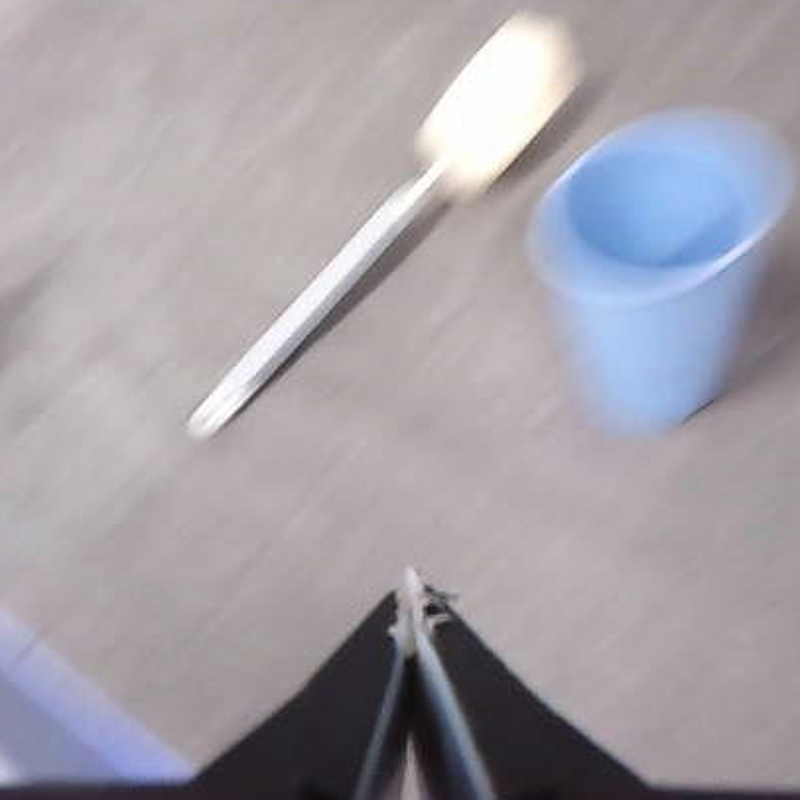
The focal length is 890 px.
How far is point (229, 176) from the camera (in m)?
0.59
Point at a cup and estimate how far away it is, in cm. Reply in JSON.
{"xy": [649, 237], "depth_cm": 38.9}
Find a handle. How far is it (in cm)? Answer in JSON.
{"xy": [304, 316], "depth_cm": 48.2}
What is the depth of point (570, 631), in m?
0.37
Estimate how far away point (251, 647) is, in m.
0.40
